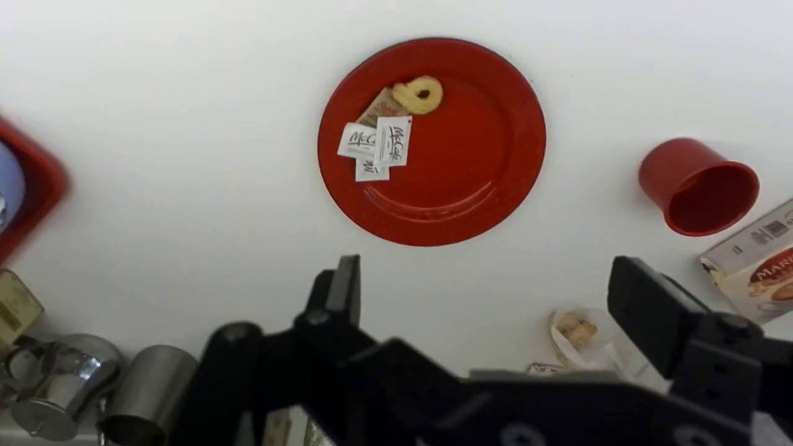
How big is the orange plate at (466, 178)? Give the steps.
True span ≈ 26.1 cm
Edge pixels: (318, 142), (545, 142)
Span in pixels = 545 - 318 = 227 px
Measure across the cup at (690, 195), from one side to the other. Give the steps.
True span ≈ 9.3 cm
Edge pixels: (673, 230), (714, 151)
Span in pixels = √((714 - 673)² + (230 - 151)²) = 89 px
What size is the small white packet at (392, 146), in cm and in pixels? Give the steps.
True span ≈ 6.2 cm
Edge pixels: (391, 166), (394, 116)
Span in pixels = √((394 - 391)² + (166 - 116)²) = 50 px
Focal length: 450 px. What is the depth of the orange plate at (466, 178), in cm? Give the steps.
Depth = focal length · true span / span in pixels = 450 · 26.1 / 227 = 51.7 cm
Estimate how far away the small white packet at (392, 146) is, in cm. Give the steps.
Depth = focal length · true span / span in pixels = 450 · 6.2 / 50 = 55.8 cm
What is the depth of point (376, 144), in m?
0.535
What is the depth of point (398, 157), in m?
0.549
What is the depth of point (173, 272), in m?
0.662
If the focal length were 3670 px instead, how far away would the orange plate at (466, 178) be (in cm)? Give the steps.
Depth = focal length · true span / span in pixels = 3670 · 26.1 / 227 = 422.0 cm
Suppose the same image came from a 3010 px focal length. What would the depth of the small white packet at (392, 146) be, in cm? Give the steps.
Depth = focal length · true span / span in pixels = 3010 · 6.2 / 50 = 373.2 cm
